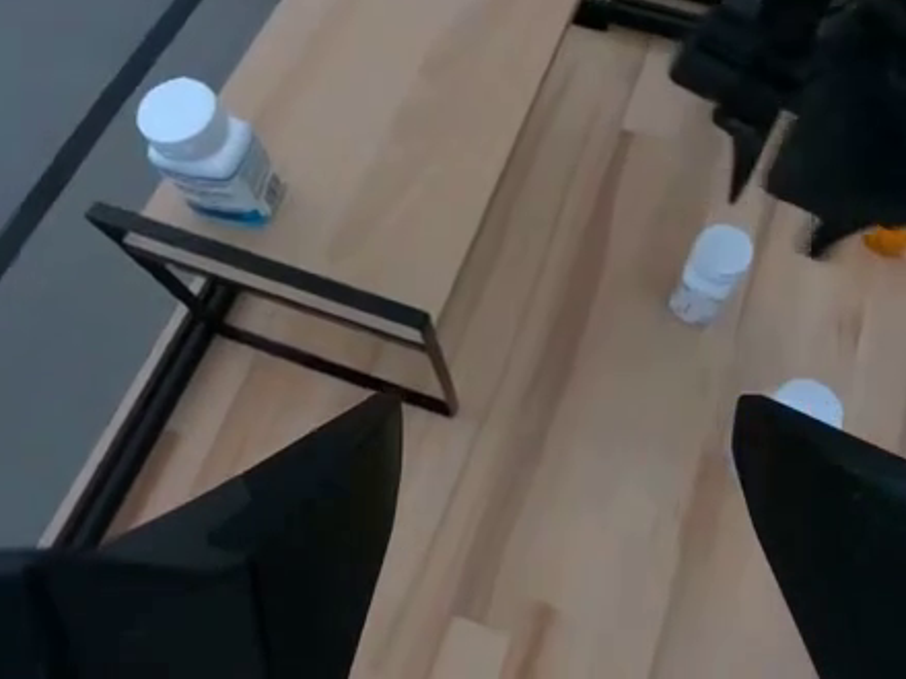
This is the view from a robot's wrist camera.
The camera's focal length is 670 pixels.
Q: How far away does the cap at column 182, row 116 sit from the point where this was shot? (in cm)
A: 32.2
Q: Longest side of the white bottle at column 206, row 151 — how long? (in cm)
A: 8.8
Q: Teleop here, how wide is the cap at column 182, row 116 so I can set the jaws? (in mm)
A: 37
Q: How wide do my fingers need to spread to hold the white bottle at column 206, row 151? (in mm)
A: 51
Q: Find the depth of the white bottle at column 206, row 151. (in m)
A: 0.333
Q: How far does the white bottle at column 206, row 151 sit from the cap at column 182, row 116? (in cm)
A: 1.9
